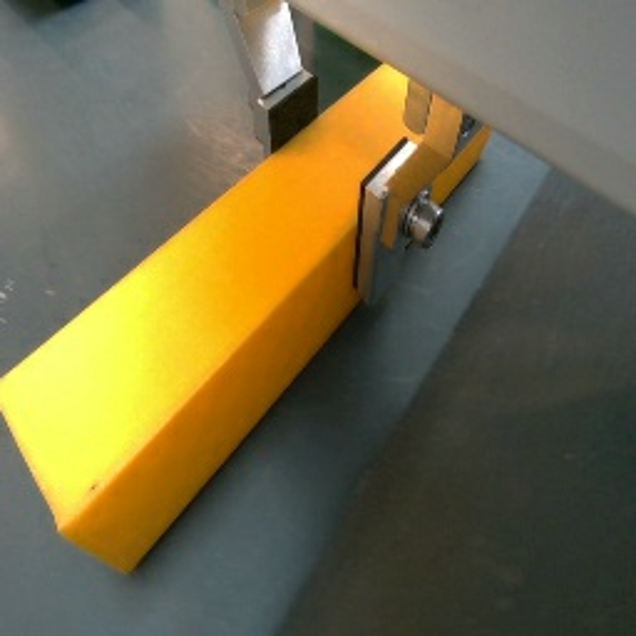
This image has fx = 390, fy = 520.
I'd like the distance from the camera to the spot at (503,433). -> Approximately 96 mm
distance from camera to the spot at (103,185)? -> Approximately 176 mm
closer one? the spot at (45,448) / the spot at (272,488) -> The spot at (45,448)
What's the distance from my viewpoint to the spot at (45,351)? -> Approximately 96 mm
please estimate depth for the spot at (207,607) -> Approximately 109 mm
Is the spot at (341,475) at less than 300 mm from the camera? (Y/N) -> Y
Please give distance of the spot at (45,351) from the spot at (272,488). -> Approximately 69 mm
